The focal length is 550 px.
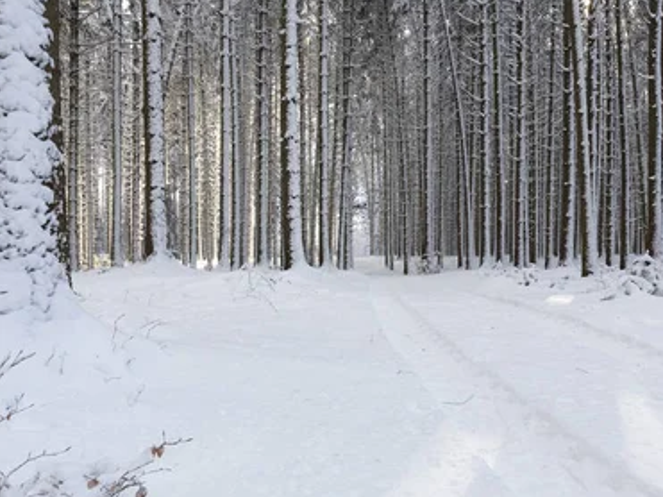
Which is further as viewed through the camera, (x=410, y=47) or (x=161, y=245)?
(x=410, y=47)

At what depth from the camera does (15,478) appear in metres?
2.18

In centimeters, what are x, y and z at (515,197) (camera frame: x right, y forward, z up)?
(617, 1829, 172)

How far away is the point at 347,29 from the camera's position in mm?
20036

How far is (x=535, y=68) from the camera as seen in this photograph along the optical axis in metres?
24.9

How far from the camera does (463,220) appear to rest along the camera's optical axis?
22.8 meters

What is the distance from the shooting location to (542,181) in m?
22.6

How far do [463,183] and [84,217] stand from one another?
17664 mm

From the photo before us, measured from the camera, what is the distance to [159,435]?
2828 millimetres

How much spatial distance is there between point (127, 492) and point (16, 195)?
2.42 metres

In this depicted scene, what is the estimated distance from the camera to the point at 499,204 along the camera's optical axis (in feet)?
60.1

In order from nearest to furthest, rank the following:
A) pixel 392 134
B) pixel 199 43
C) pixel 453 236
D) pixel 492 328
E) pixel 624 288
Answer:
pixel 492 328 < pixel 624 288 < pixel 199 43 < pixel 392 134 < pixel 453 236

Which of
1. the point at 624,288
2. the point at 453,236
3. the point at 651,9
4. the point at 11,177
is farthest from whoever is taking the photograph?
the point at 453,236

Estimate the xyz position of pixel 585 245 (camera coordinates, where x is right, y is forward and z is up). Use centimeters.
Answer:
(562, 1207, 7)

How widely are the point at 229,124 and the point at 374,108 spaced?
50.9ft

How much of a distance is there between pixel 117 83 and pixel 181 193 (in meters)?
10.2

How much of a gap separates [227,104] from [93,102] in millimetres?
13900

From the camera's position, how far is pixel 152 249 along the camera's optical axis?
1220cm

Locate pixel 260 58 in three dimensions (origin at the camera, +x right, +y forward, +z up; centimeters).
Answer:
(-238, 1823, 635)

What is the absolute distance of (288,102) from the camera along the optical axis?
41.6 feet

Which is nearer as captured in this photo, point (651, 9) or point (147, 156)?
point (147, 156)

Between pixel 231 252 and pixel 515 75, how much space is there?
43.0 ft
